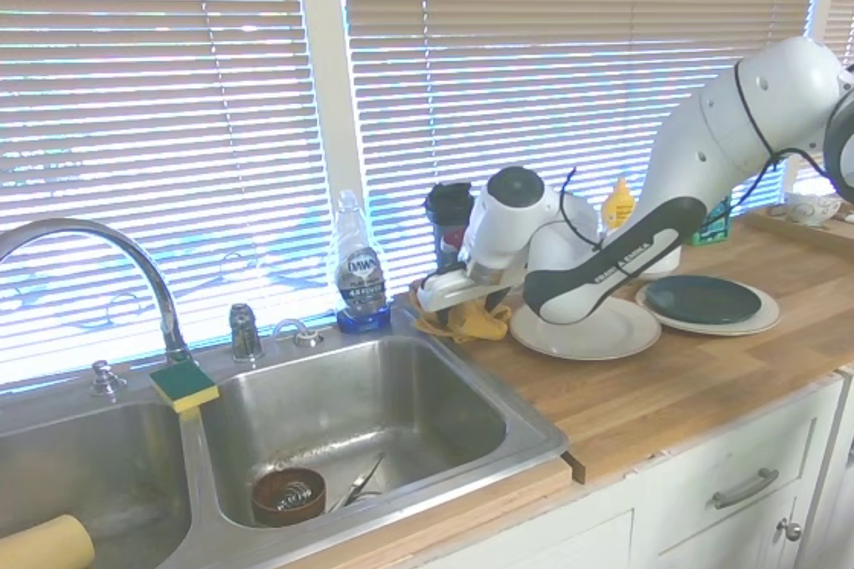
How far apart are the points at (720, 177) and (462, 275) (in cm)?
38.4
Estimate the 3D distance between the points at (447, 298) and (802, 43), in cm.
54.6
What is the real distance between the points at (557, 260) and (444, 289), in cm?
19.5
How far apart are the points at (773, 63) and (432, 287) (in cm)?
50.3
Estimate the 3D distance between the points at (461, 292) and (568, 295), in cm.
22.0
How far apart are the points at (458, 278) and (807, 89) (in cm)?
49.1
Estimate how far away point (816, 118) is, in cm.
58.0
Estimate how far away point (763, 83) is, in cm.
58.0
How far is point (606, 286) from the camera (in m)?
0.740
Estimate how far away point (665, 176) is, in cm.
65.2
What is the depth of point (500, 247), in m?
0.797
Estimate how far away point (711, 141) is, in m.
0.618
